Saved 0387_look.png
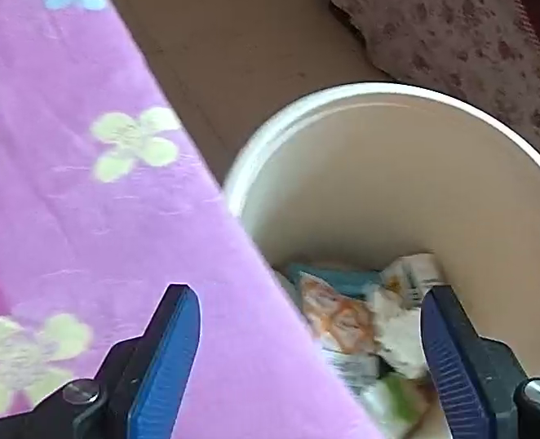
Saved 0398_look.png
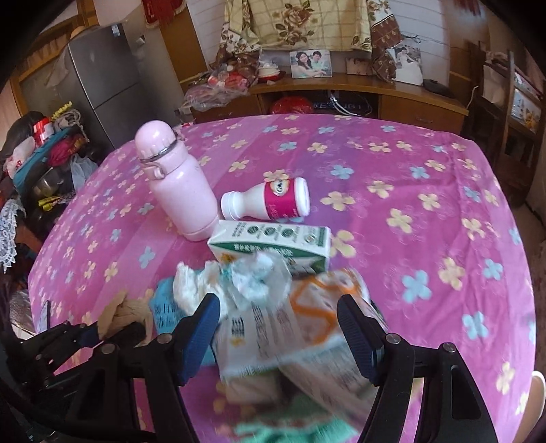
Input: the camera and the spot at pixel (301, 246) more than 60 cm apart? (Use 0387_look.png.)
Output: no
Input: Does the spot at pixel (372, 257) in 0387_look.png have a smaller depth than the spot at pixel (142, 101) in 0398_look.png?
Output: yes
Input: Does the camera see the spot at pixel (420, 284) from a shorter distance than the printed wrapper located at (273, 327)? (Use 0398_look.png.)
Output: no
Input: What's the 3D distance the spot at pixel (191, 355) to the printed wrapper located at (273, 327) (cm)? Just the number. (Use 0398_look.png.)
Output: 8.5
